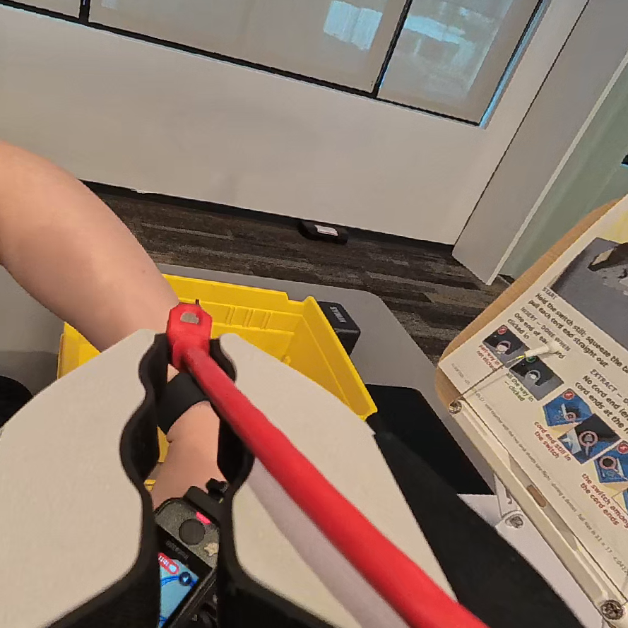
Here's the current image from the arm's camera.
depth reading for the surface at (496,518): 64cm
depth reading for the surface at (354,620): 7cm
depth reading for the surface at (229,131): 305cm
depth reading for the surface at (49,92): 261cm
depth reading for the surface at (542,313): 54cm
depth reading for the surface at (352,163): 342cm
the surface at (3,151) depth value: 40cm
